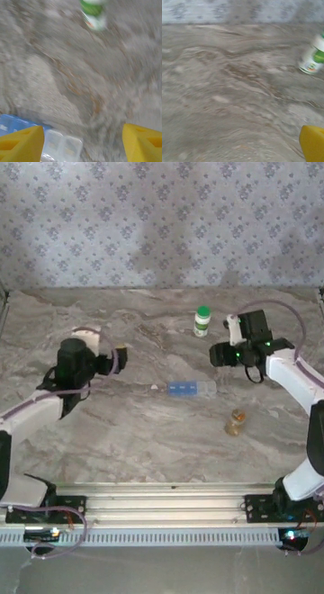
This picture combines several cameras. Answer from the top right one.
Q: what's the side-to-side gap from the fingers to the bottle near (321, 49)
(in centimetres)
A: Right: 20.1 centimetres
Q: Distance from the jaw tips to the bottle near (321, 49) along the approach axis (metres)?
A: 0.241 metres
